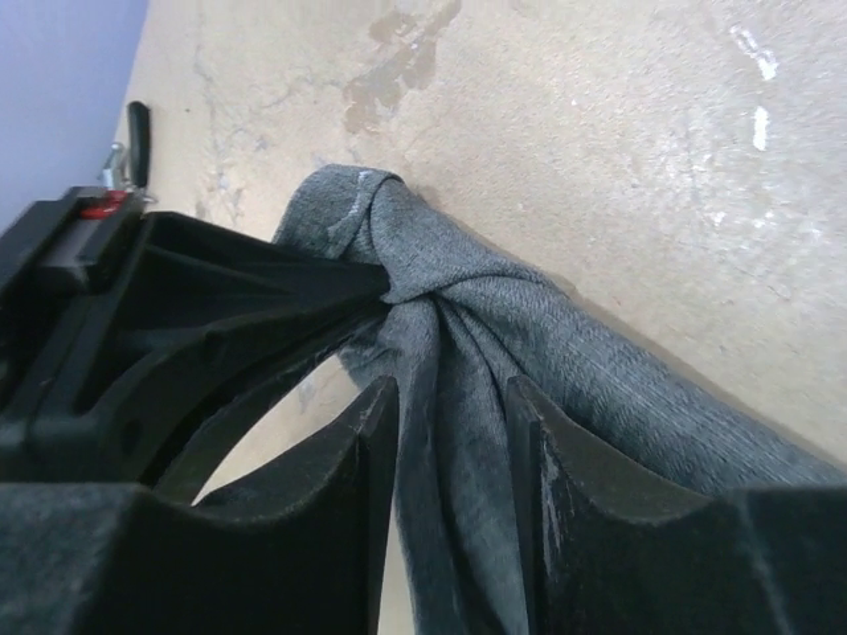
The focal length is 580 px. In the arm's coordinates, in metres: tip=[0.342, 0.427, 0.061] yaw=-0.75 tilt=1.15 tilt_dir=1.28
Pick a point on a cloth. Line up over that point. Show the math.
Cloth: at (481, 327)
Where the gripper would land: (545, 382)
Gap right in the picture ≈ -0.016 m
Gap up in the picture ≈ 0.017 m
Picture right, in the arm's axes = (cos(yaw), sin(yaw)) = (cos(-0.75), sin(-0.75)) = (0.732, -0.682)
Picture up, in the arm's axes = (-sin(yaw), cos(yaw)) = (0.682, 0.732)
Move = gap right * picture right + gap up * picture up = -0.016 * (0.732, -0.682) + 0.017 * (0.682, 0.732) = (0.000, 0.023) m
Target = tip + move = (0.342, 0.427) + (0.000, 0.023) = (0.342, 0.450) m
Distance to move = sqrt(0.000^2 + 0.023^2) = 0.023 m
Lined up already (within 0.02 m)? 0.023 >= 0.02, so no
